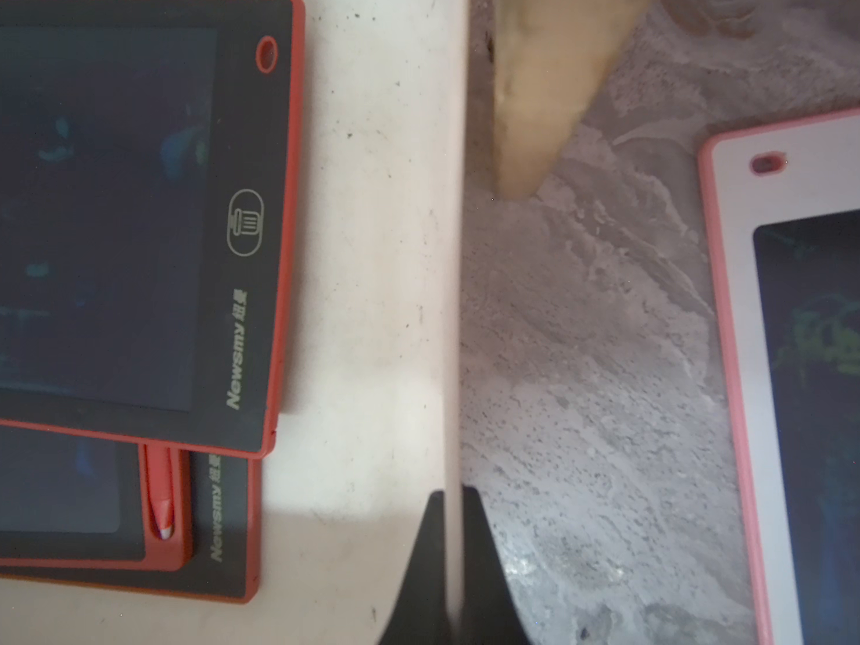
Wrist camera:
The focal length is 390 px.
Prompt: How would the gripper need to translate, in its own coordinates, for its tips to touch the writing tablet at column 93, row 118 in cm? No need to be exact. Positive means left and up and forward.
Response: (12, 8, 7)

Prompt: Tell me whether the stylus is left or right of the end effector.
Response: left

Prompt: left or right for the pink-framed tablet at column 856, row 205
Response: right

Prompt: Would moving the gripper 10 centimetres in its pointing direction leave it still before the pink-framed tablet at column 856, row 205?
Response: no

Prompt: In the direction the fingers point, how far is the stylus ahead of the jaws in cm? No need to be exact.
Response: 3

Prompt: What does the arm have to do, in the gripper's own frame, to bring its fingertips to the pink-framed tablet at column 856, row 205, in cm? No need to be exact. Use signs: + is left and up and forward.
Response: (-13, 6, 6)

